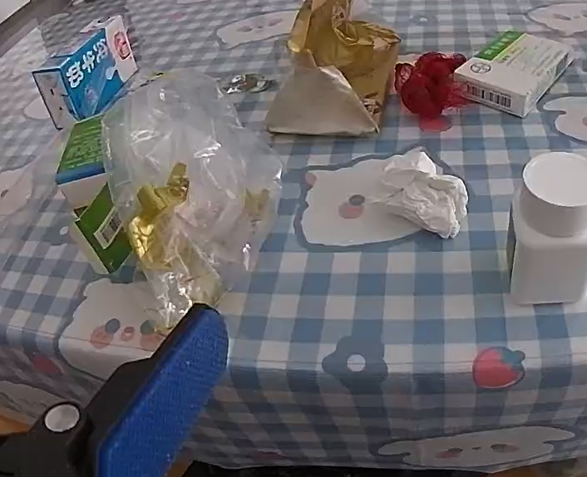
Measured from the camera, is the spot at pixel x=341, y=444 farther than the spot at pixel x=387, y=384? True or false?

True.

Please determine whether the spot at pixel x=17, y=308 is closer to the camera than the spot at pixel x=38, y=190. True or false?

True.

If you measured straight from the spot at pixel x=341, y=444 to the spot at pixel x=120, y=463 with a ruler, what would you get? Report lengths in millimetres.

240 mm.

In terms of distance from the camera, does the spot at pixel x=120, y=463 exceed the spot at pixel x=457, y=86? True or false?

False.

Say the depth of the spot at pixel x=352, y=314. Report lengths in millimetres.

253 mm.

